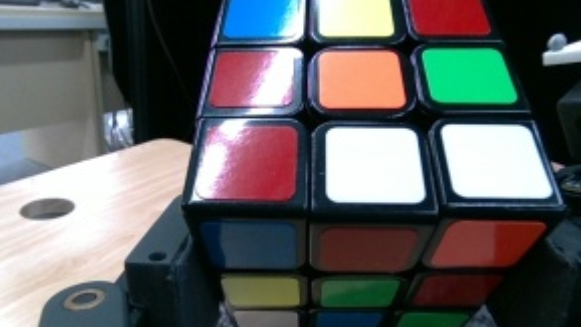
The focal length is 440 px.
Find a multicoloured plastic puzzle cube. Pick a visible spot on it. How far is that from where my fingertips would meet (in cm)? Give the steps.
Where the fingertips would meet: at (344, 233), depth ≈ 11.2 cm
Multicoloured plastic puzzle cube: at (372, 201), depth ≈ 6.8 cm
Ahead = object depth − fingertip depth = 6.8 − 11.2 = -4.4 cm
Right of the fingertips ≈ 0.0 cm
Down from the fingertips ≈ -0.8 cm
Total distance = √(ahead² + right² + down²) = √((-4.4)² + 0.0² + (-0.8)²) = 4.5 cm
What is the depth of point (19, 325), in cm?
29.2
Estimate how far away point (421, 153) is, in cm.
7.2
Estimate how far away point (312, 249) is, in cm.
7.6
